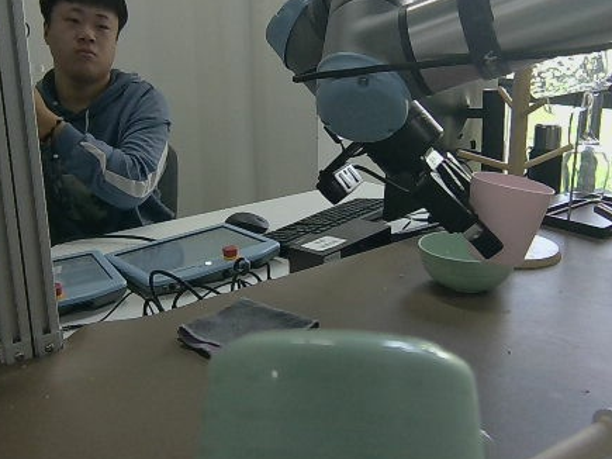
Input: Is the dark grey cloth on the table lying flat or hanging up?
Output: It is lying flat on the table.
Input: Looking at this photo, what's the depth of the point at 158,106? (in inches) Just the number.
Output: 60.7
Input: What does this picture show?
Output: A robot arm holds a pink cup by a green bowl on a brown table, with a dark cloth, tablet-like devices and a keyboard nearby and a person in a blue hoodie sitting in the background.
